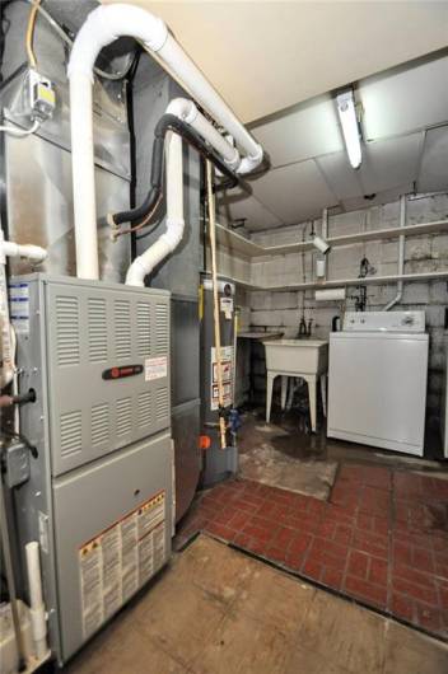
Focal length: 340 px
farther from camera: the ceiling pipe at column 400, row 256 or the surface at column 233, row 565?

the ceiling pipe at column 400, row 256

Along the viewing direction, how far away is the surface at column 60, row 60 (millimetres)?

1369 millimetres

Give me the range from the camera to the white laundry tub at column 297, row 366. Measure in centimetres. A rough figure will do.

289 centimetres

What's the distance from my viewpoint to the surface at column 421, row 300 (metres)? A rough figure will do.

2.90 metres

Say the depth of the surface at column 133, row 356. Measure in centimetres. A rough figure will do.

129 centimetres

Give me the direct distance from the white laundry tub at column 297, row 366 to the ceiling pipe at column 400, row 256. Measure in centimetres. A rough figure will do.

128 centimetres

